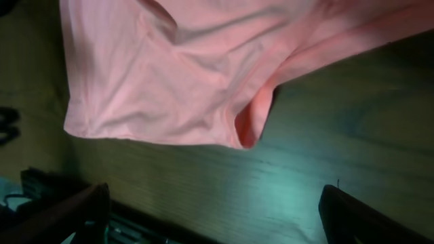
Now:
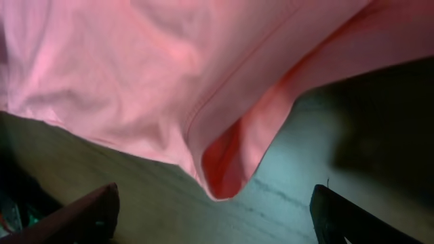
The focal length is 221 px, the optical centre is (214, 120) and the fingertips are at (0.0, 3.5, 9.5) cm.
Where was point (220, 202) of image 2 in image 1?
[246, 152]
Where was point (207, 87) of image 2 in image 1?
[231, 93]
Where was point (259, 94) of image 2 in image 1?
[257, 92]
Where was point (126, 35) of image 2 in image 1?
[181, 74]
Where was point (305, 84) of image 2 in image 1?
[277, 81]
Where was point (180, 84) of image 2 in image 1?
[216, 94]
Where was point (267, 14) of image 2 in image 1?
[256, 57]
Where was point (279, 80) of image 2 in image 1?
[265, 83]
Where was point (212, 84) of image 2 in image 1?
[234, 91]
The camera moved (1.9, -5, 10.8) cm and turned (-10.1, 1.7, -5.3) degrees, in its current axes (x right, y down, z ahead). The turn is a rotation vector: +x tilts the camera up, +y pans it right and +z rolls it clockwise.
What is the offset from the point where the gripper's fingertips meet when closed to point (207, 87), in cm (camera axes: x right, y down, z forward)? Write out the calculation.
Same point in image 1: (231, 93)
Lens distortion: small
Without the rotation = (231, 93) rotated by (10.1, -1.7, 5.3) degrees = (229, 54)
Shift in y = 54 - 87 = -33 px
Pixels from centre = 54 - 120 = -66 px
Depth = (focal length * move down - pixels from centre * move ahead) / shift = (221 * (-5) - (-66) * 10.8) / (-33) = (-1105 - (-712.8)) / (-33) = -392.2 / (-33) = 11.9 cm
Right of the camera = (x - centre x) * depth / focal length = (207 - 214) * 11.9 / 221 = -0.4 cm
Down from the camera = (y - centre y) * depth / focal length = (87 - 120) * 11.9 / 221 = -1.8 cm
From the fingertips = (right, down, depth) - fingertips = (-0.4, -1.8, 11.9) - (0.0, 3.5, 9.5) = (-0.4, -5.3, 2.4) cm
If I closed now, would that point be between the fingertips? no
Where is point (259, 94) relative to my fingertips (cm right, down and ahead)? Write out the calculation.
Same point in image 1: (257, 92)
Lens distortion: small
Without the rotation = (257, 92) rotated by (10.1, -1.7, 5.3) degrees = (256, 55)
Shift in y = 55 - 94 = -39 px
Pixels from centre = 55 - 120 = -65 px
Depth = (focal length * move down - pixels from centre * move ahead) / shift = (221 * (-5) - (-65) * 10.8) / (-39) = (-1105 - (-702)) / (-39) = -403 / (-39) = 10.3 cm
Right of the camera = (x - centre x) * depth / focal length = (259 - 214) * 10.3 / 221 = 2.1 cm
Down from the camera = (y - centre y) * depth / focal length = (94 - 120) * 10.3 / 221 = -1.2 cm
From the fingertips = (right, down, depth) - fingertips = (2.1, -1.2, 10.3) - (0.0, 3.5, 9.5) = (2.1, -4.7, 0.8) cm
If I closed now, would that point be between the fingertips? no
